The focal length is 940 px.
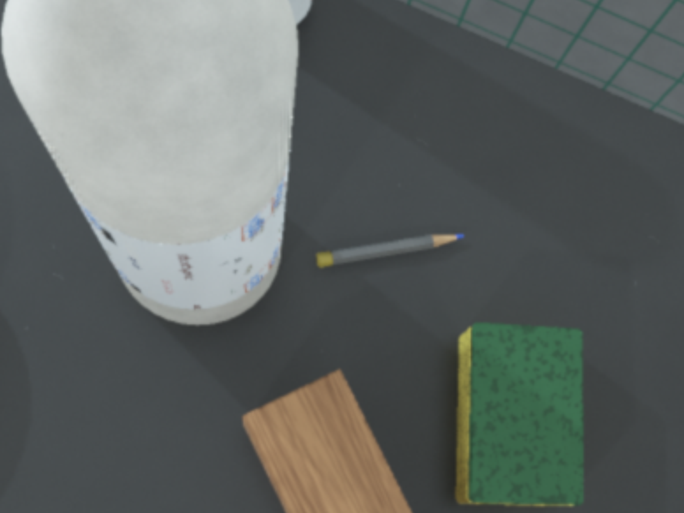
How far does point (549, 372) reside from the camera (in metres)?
0.49

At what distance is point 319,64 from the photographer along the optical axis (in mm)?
562

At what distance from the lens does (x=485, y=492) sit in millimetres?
467

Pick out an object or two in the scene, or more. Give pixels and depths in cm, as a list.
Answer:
- sponge [520,415]: 47.9 cm
- pencil [381,249]: 52.8 cm
- bottle [157,74]: 26.7 cm

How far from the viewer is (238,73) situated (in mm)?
281

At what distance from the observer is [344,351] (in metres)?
0.52

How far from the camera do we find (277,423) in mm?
455
